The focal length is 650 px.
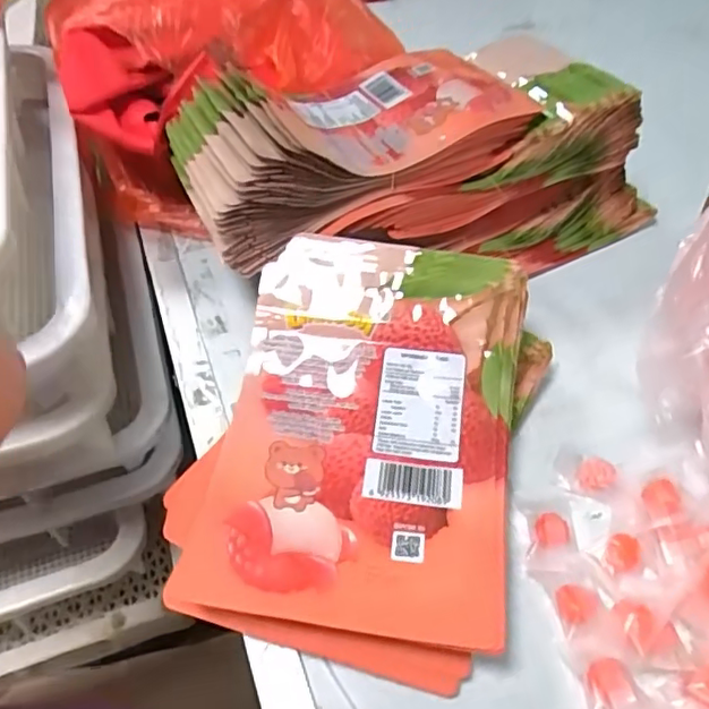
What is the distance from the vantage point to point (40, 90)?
2.239ft

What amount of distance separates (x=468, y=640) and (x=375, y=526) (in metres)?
0.07

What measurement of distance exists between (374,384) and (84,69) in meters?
0.41

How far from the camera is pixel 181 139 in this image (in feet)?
1.69

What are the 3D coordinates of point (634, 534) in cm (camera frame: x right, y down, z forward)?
(15.8, 10.1, 36.9)

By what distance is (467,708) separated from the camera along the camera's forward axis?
1.055ft

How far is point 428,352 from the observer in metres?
0.41

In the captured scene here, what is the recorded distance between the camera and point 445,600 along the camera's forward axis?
1.039 feet

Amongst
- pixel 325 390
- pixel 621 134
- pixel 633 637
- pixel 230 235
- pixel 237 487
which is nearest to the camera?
pixel 633 637

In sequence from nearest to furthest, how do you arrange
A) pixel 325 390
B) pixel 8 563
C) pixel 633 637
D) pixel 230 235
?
1. pixel 633 637
2. pixel 325 390
3. pixel 230 235
4. pixel 8 563

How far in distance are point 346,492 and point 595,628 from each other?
14.6 centimetres

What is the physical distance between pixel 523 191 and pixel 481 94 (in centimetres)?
8.1

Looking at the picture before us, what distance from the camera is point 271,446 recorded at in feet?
1.25

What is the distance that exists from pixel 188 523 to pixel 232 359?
15.4 cm

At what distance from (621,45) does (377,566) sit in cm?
84.2

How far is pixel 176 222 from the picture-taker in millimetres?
570

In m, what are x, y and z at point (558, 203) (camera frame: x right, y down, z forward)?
(0.168, -0.125, 0.539)

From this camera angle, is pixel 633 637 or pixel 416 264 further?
pixel 416 264

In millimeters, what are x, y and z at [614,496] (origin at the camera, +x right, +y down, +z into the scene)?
(157, 86, 396)

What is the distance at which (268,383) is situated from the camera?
405mm

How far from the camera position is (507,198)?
50.4cm

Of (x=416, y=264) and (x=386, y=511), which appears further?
(x=416, y=264)

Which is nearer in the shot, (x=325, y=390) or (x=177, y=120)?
(x=325, y=390)
